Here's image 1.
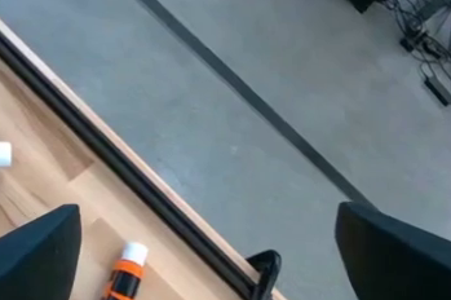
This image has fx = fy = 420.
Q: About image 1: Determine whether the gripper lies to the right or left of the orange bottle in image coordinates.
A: Right
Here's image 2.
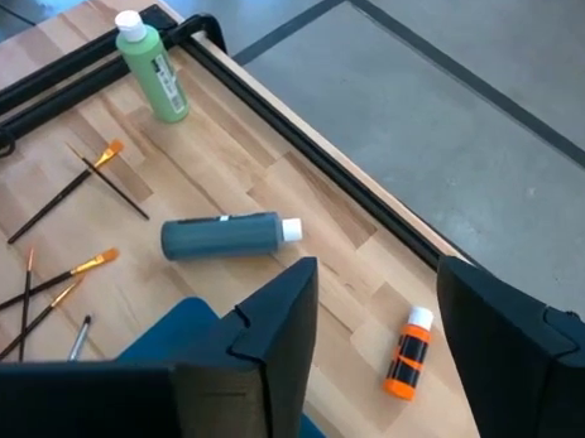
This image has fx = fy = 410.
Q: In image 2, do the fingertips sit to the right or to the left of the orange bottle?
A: Left
